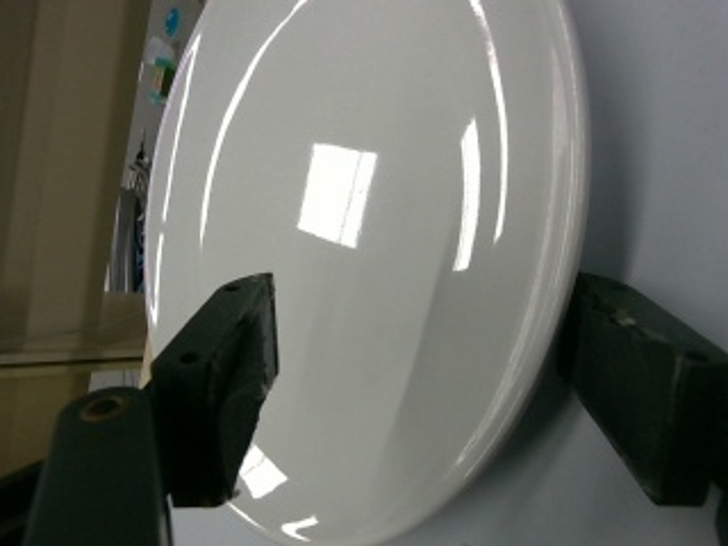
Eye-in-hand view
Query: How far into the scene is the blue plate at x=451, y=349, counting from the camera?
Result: not in frame
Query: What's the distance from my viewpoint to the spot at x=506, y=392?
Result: 9.5 centimetres
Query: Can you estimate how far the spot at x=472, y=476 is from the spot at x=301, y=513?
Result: 6.9 centimetres
